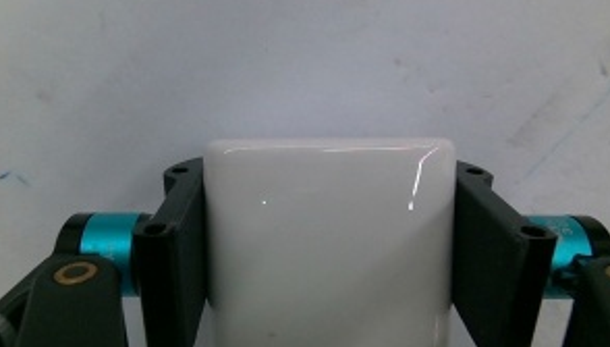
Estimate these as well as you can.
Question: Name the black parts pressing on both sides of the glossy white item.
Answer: gripper fingers

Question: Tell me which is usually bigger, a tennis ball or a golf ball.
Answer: A tennis ball is usually bigger than a golf ball.

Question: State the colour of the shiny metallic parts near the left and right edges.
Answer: teal blue

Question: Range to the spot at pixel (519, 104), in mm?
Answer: 112

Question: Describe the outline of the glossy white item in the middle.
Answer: squarish with rounded corners

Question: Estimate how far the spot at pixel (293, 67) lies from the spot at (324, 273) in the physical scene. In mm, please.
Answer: 55

